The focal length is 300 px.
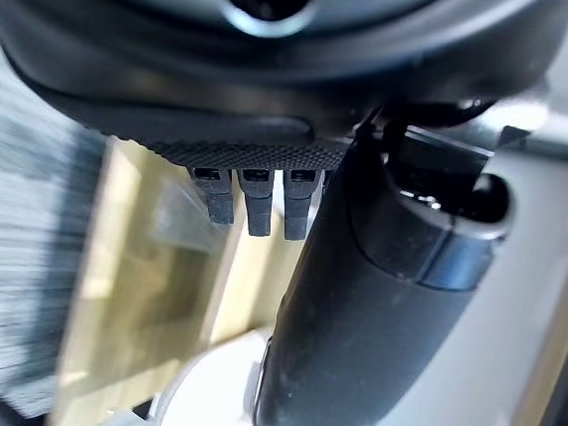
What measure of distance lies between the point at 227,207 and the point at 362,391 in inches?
4.60

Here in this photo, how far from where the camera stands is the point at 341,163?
0.06 m

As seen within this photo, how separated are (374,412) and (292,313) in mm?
34

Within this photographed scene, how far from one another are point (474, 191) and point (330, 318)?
3.7cm

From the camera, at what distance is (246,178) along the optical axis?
5.12 inches

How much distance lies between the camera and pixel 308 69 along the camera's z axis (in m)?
0.04

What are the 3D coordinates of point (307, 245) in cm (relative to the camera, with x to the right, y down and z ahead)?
(0.6, 0.8, 6.9)

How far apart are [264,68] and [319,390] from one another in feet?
0.24

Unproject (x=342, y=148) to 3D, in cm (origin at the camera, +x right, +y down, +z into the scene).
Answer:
(1.5, -1.6, 7.5)

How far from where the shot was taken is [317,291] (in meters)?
0.07

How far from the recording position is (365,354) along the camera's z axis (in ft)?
0.21

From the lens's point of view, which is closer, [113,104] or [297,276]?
[113,104]

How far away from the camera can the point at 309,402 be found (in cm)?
7.7

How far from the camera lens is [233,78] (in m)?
0.05

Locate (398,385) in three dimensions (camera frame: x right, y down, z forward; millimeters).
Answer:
(27, 41, 69)

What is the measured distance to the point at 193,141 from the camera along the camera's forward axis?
0.06m

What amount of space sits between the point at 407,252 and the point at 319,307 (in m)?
0.02

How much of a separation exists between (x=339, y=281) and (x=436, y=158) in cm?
2.9

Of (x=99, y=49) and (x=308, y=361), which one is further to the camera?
(x=308, y=361)

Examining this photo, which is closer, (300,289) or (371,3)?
(371,3)

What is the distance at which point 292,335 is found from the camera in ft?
0.24
